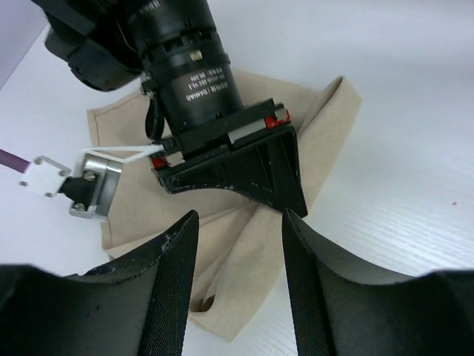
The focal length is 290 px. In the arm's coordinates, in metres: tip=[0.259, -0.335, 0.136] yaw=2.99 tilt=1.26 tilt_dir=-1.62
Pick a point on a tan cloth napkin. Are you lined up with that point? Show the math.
Tan cloth napkin: at (239, 261)
Spot straight below the gripper: (281, 247)
Gap right in the image ≈ -0.039 m
Gap up in the image ≈ -0.011 m
Image right, in the arm's axes = (cos(yaw), sin(yaw)) = (cos(2.99), sin(2.99)) = (-0.989, 0.151)
Image up, in the arm's axes = (-sin(yaw), cos(yaw)) = (-0.151, -0.989)
Move = gap right * image right + gap up * image up = -0.039 * (-0.989, 0.151) + (-0.011) * (-0.151, -0.989) = (0.040, 0.005) m
Goal = tip + move = (0.259, -0.335) + (0.040, 0.005) = (0.299, -0.330) m
Distance to move = sqrt(0.040^2 + 0.005^2) = 0.040 m
Lined up (within 0.02 m)? 0.040 >= 0.02, so no
